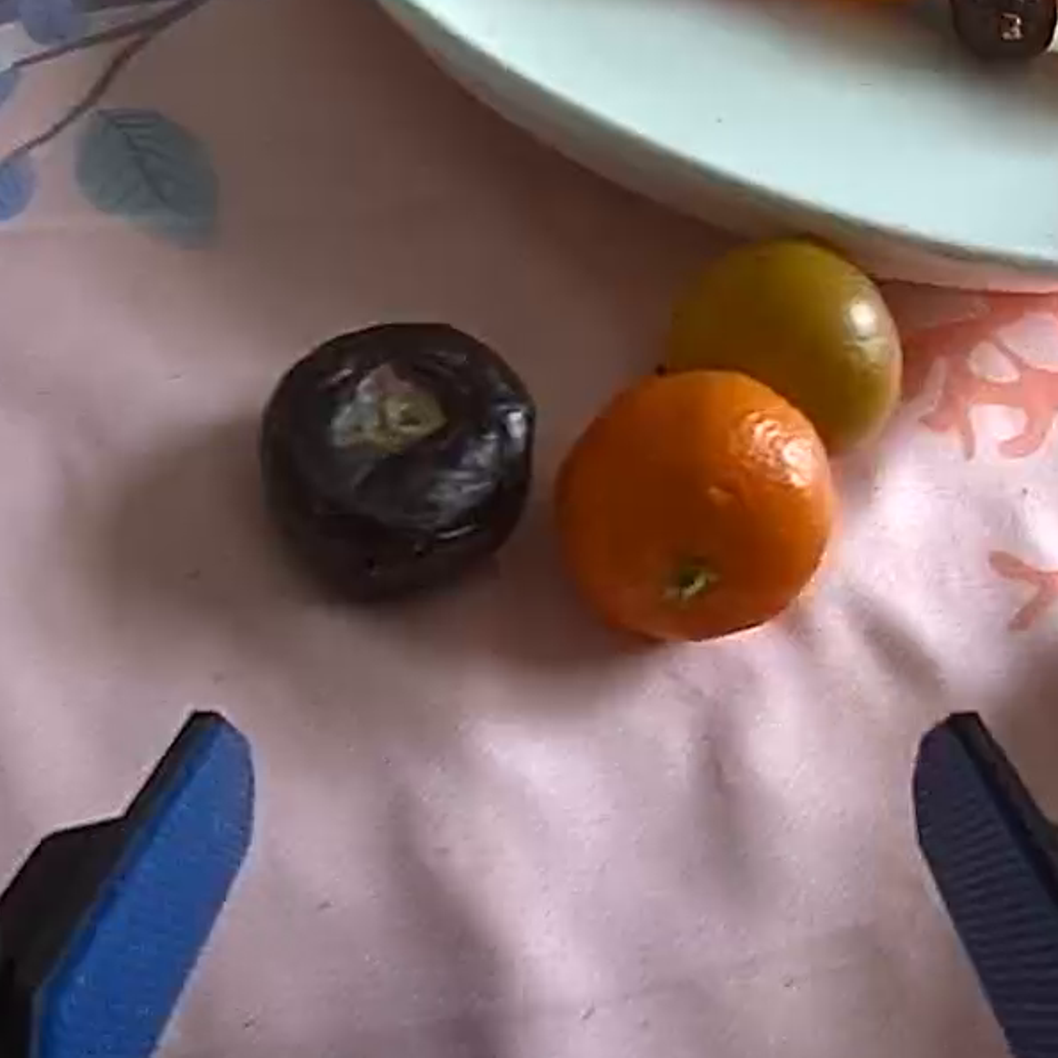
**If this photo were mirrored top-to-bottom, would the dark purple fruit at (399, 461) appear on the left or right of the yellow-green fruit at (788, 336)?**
left

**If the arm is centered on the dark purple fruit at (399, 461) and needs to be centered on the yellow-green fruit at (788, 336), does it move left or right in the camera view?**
right

